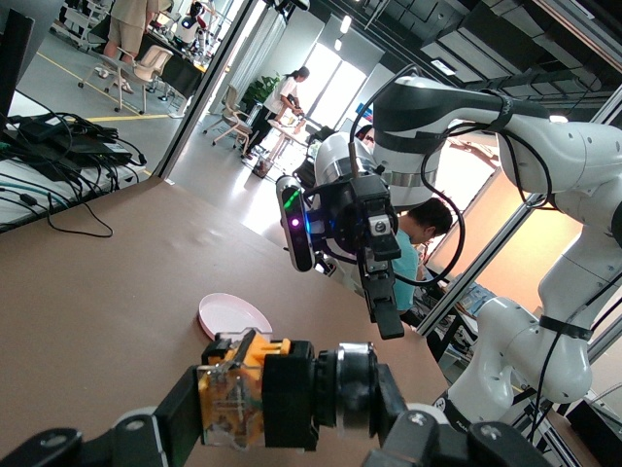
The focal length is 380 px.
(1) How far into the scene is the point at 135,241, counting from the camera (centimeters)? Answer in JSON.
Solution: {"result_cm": 92.5}
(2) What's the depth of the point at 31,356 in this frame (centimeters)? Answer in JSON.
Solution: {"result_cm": 52.9}
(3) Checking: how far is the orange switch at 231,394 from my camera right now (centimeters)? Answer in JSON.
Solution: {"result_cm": 13.9}
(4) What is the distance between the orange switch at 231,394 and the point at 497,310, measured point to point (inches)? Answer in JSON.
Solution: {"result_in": 33.6}
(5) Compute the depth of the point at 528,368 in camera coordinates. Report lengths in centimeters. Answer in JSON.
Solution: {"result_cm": 74.5}
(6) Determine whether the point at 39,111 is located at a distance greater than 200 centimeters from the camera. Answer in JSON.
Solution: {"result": false}
